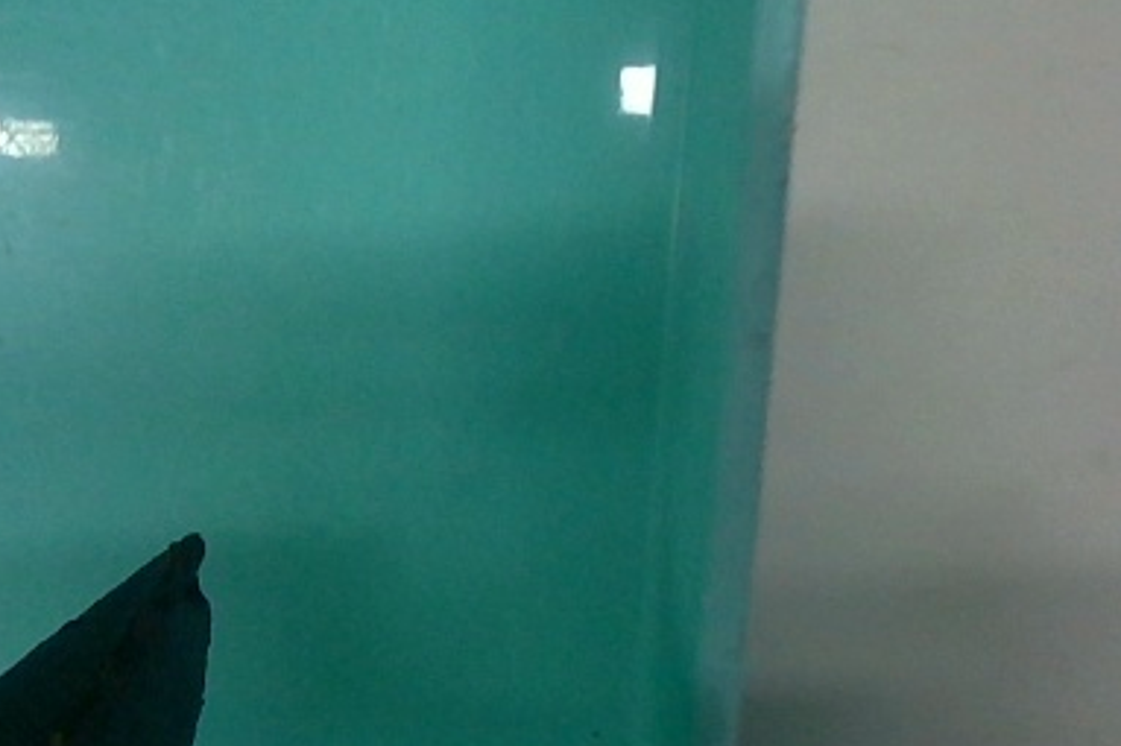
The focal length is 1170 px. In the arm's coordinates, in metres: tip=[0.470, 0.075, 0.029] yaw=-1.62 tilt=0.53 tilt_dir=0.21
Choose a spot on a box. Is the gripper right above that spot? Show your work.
Box: pixel (215, 42)
Spot straight below the gripper: (726, 462)
Error right in the picture: about -0.082 m
Error up in the picture: about 0.067 m
Picture right, in the arm's axes = (cos(yaw), sin(yaw)) = (cos(-1.62), sin(-1.62)) = (-0.049, -0.999)
Picture up, in the arm's axes = (-sin(yaw), cos(yaw)) = (0.999, -0.049)
Move = error right * picture right + error up * picture up = -0.082 * (-0.049, -0.999) + 0.067 * (0.999, -0.049) = (0.071, 0.079) m
Target = tip + move = (0.470, 0.075) + (0.071, 0.079) = (0.541, 0.154) m
Length of the move = sqrt(0.071^2 + 0.079^2) = 0.106 m
Lined up (within 0.02 m)? 0.106 >= 0.02, so no
